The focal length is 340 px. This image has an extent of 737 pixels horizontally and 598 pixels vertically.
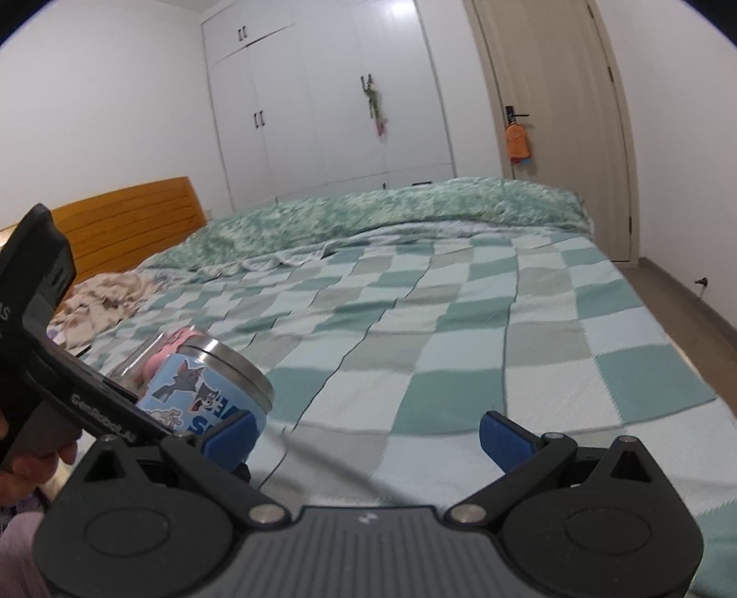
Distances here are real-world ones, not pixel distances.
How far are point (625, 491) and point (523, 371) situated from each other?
291mm

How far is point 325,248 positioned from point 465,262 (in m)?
0.493

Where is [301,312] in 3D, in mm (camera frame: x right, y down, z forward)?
(-130, -33, 631)

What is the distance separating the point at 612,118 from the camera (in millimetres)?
1439

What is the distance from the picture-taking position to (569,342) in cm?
34.3

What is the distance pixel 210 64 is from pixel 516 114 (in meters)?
2.425

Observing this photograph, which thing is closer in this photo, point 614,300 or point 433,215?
point 614,300

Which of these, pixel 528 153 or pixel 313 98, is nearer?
pixel 528 153

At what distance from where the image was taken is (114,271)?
144.6cm

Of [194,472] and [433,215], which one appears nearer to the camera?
[194,472]

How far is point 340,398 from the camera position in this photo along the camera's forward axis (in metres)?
0.363

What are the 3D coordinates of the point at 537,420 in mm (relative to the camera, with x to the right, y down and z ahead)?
(138, 75, 254)

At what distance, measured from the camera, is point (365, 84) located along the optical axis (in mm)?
1832

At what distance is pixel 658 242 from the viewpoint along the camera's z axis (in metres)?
1.500

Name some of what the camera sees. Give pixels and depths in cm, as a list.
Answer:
- wardrobe [322, 101]: 195.9 cm
- bed [506, 331]: 40.7 cm
- door [552, 115]: 158.4 cm

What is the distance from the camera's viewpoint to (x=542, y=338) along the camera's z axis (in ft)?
1.208

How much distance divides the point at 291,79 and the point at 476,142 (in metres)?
1.378

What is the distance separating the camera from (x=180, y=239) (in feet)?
6.320
